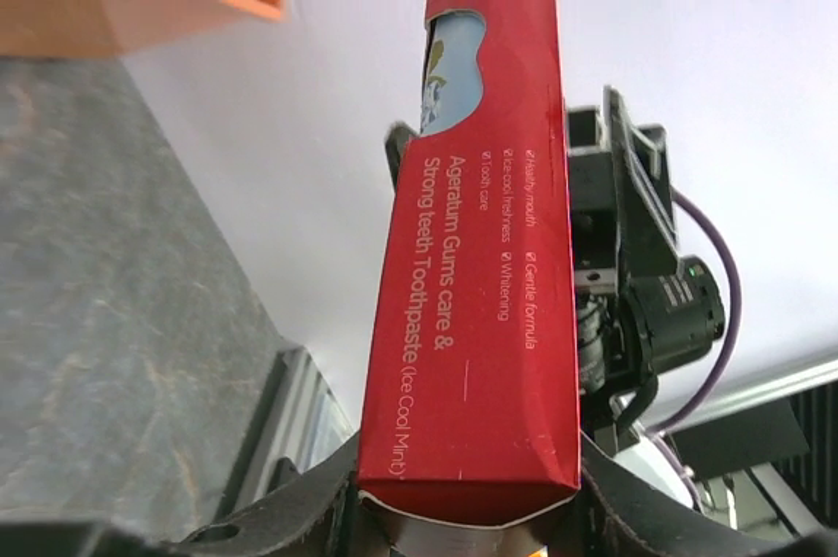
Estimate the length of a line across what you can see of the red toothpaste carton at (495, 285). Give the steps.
Actual span: about 3.8 cm
Edge pixels: (381, 285), (573, 285)
Apparent span = 573 - 381 = 192 px
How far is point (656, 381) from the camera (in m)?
0.368
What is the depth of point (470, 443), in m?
0.097
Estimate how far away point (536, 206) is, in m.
0.122
